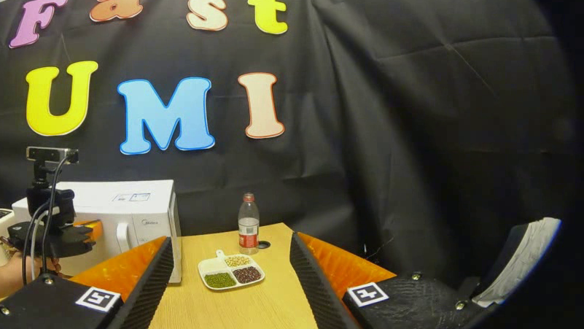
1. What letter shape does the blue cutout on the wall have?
M
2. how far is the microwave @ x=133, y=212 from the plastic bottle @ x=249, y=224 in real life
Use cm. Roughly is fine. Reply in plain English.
Taking depth into account, the plastic bottle @ x=249, y=224 and the microwave @ x=133, y=212 are 34 cm apart.
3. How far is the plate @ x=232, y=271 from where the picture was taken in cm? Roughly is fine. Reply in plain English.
The z-distance from the camera to the plate @ x=232, y=271 is 54 cm.
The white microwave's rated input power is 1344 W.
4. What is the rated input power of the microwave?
1344 W
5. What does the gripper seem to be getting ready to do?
Handle items on the table
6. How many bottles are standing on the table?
One
